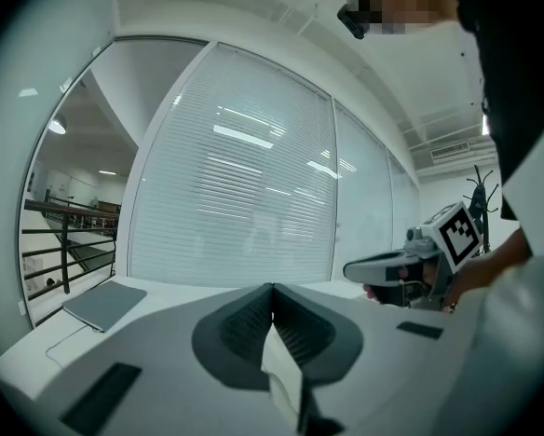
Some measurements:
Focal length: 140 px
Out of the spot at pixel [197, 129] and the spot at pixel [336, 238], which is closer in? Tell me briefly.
That's the spot at pixel [197, 129].
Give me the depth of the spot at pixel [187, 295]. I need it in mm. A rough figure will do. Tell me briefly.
Close to 410 millimeters.
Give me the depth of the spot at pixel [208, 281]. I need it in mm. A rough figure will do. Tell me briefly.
Roughly 536 millimeters from the viewpoint.
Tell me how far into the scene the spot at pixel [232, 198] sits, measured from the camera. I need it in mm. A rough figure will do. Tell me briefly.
Maybe 600 millimeters.
